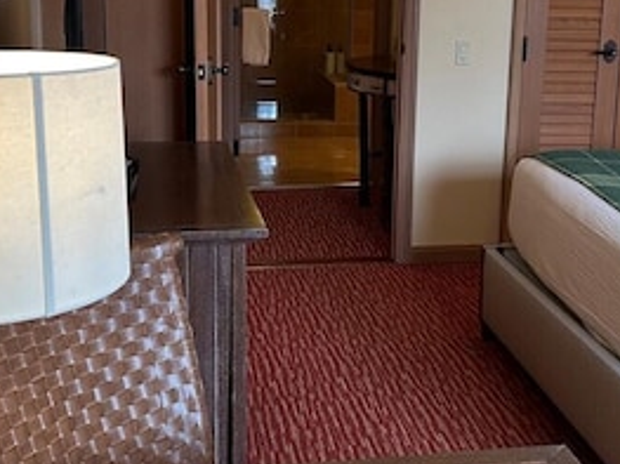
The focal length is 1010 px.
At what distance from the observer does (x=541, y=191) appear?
3.42 metres

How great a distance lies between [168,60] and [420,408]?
62.9 inches

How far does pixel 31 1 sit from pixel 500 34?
7.11 ft

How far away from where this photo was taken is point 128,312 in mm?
1579

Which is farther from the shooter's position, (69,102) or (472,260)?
(472,260)

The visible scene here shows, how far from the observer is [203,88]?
3480 mm

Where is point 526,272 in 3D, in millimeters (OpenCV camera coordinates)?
(774, 142, 3557)

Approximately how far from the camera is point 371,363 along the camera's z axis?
3.74 meters

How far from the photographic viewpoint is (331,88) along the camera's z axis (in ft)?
26.6

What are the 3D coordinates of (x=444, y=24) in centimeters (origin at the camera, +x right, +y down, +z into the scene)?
(62, -95, 456)

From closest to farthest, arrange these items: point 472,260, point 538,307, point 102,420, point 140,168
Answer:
point 102,420, point 140,168, point 538,307, point 472,260

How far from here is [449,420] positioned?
328 centimetres

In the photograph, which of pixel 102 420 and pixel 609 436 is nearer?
pixel 102 420

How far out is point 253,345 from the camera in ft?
12.9

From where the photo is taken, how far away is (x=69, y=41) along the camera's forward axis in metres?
2.16

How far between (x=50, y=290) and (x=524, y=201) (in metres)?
2.80

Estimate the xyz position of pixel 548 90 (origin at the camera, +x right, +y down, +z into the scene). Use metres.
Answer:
(1.14, -0.67, 4.72)

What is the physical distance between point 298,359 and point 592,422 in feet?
4.18

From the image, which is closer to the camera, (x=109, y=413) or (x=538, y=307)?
(x=109, y=413)

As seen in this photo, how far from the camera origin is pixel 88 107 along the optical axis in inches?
38.9

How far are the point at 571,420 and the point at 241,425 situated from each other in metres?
1.17

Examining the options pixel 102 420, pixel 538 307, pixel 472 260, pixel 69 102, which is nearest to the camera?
pixel 69 102

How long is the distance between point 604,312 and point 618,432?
0.35 m
